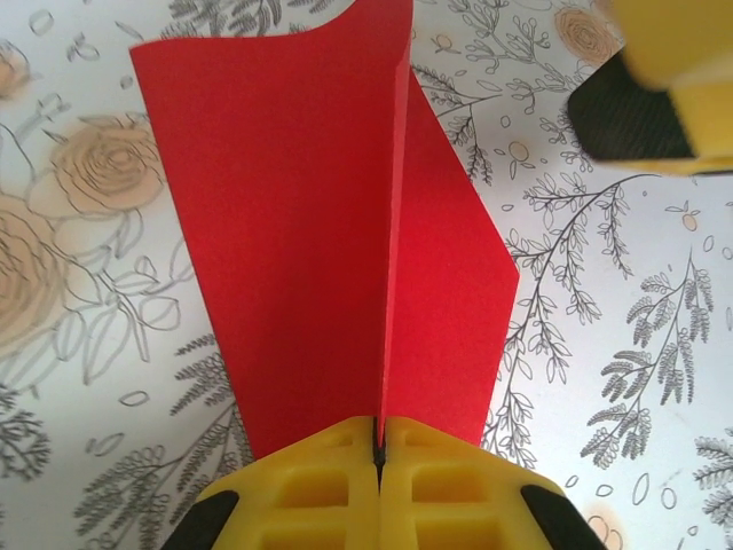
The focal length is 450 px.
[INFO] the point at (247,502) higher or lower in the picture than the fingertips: lower
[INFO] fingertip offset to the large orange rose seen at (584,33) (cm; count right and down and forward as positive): 10.4, -8.4, 18.0
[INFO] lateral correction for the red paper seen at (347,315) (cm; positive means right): -0.8
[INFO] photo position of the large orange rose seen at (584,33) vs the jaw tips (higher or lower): higher
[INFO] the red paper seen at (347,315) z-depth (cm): 12.3
